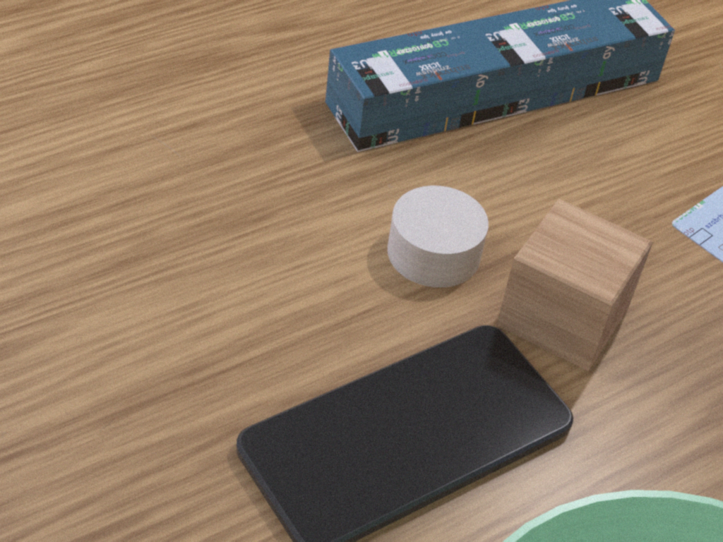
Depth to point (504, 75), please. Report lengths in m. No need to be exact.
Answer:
I'd estimate 0.70 meters.
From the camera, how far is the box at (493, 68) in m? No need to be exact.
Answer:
Close to 0.69 meters.
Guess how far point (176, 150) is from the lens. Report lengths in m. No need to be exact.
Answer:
The camera is 0.68 meters from point (176, 150).
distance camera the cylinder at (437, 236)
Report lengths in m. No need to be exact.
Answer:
0.62 meters.
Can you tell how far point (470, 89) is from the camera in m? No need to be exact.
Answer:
About 0.70 meters.
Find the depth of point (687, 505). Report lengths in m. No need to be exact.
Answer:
Estimated at 0.48 meters.
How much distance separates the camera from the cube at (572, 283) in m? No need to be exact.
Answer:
It's 0.57 meters away.
